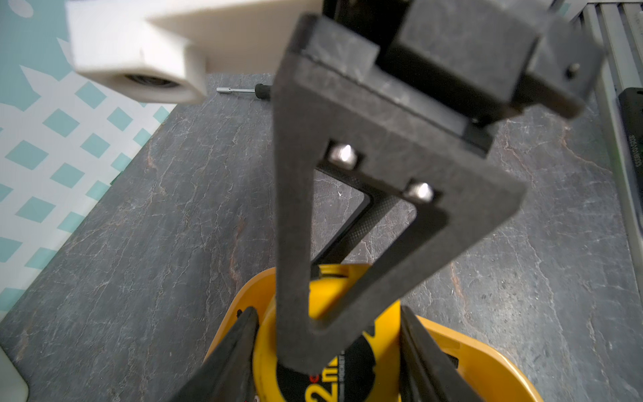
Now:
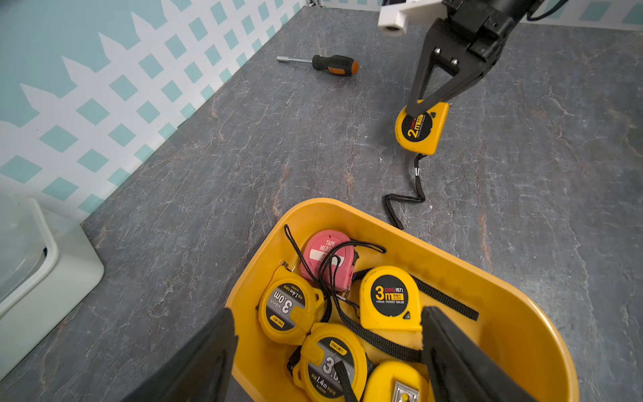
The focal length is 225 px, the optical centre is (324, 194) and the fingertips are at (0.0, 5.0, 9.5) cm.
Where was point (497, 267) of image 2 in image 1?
[469, 299]
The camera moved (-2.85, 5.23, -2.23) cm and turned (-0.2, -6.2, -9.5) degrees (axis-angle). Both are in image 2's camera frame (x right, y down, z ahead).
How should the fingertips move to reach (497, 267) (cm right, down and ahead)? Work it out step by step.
Match in image 1: (469, 299)
Lens distortion: small
Without the rotation = (469, 299) rotated by (0.2, 6.2, 9.5) degrees = (484, 332)
Parallax in y = 332 - 267 = 65 px
Pixels from centre = 332 - 194 = 138 px
Depth = (focal length * move down - pixels from centre * move ahead) / parallax = (225 * 5.23 - 138 * (-2.23)) / 65 = (1176.75 - (-307.74)) / 65 = 1484.49 / 65 = 22.8 cm
Right of the camera ≈ 17.5 cm
Down from the camera ≈ 7.0 cm
Offset = (right, down, depth) - fingertips = (17.5, 7.0, 22.8) - (0.0, 5.0, 9.5) = (17.5, 2.0, 13.3) cm
Between the fingers? no
